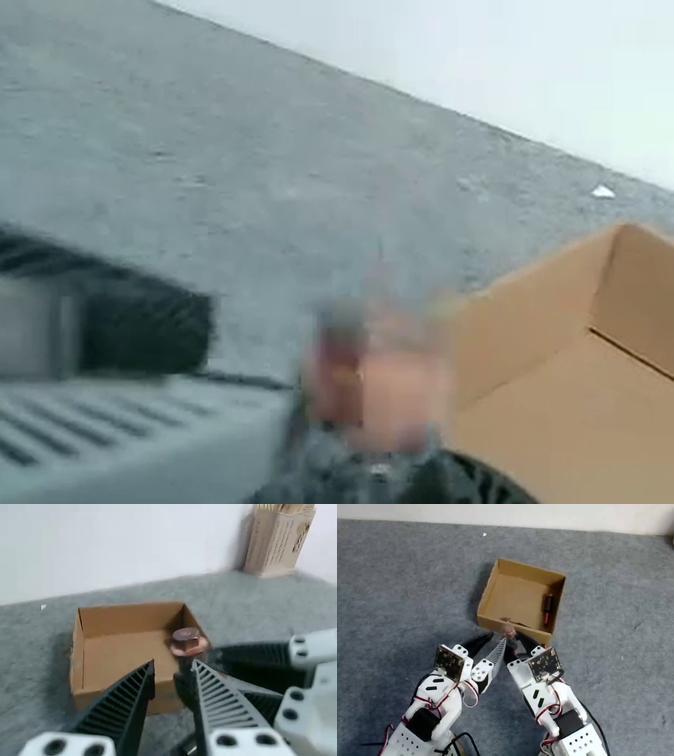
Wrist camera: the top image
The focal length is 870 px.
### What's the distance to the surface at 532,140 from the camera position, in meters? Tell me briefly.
Seen from the camera, the surface at 532,140 lies at a depth of 0.488m.

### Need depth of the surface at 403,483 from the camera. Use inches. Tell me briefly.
The surface at 403,483 lies at roughly 4.1in from the camera.

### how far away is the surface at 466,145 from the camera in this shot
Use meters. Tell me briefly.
Relative to the camera, the surface at 466,145 sits at a depth of 0.478m.

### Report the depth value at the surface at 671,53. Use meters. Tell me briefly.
Seen from the camera, the surface at 671,53 lies at a depth of 0.422m.

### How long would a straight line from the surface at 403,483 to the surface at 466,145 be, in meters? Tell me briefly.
The direct distance between the surface at 403,483 and the surface at 466,145 works out to 0.389m.

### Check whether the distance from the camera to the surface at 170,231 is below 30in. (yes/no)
Yes.

